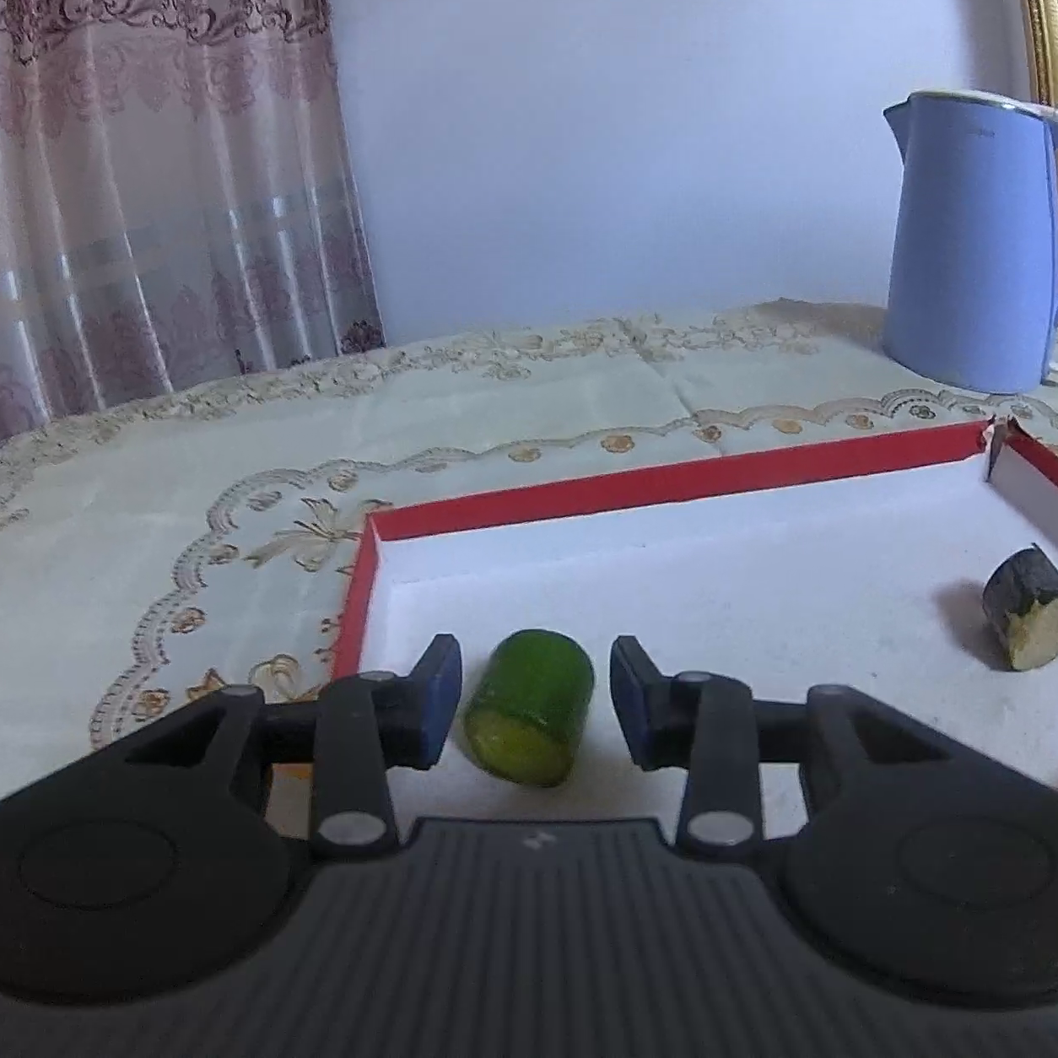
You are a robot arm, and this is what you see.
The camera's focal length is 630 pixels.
A robot reported the green cut cylinder at 525,717 as the more distant object compared with the blue kettle. Was that report accurate? -> no
If a crop box centered on the green cut cylinder at 525,717 were slid until it was centered on the blue kettle, would it slide right or left? -> right
Cropping steadily from the left border, which object starts losing pixels first: the blue kettle or the green cut cylinder at 525,717? -> the green cut cylinder
Sliding a ruler held flat across the picture from its bottom edge upward, which of the green cut cylinder at 525,717 or the blue kettle does the ruler reach first? -> the green cut cylinder
In a depth map where nearer surfaces are rendered brighter, which of the green cut cylinder at 525,717 or the blue kettle would appear darker? -> the blue kettle
Suppose the picture is drawn on a screen starting at its top row. Which shows up first, the blue kettle or the green cut cylinder at 525,717? -> the blue kettle
